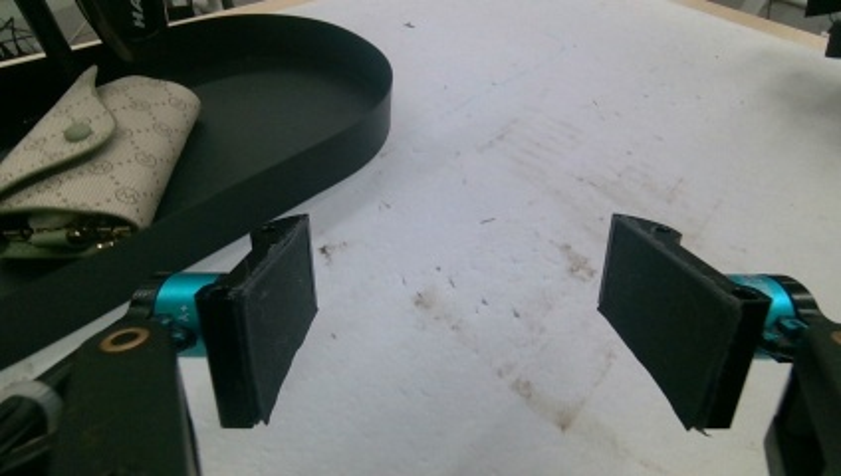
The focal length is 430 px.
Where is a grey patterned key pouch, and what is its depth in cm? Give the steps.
Position in the image: (86, 171)
Edges: (20, 141), (157, 200)
Apparent size = √((157 − 20)² + (200 − 141)²) = 149 px
Physical size ≈ 6.2 cm
Distance from the camera = focal length × physical size / apparent size = 430 × 6.2 / 149 = 17.9 cm
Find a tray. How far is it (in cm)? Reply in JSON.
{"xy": [288, 76], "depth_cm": 29.5}
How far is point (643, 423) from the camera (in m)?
0.154
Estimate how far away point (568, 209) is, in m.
0.227
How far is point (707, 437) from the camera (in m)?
0.152
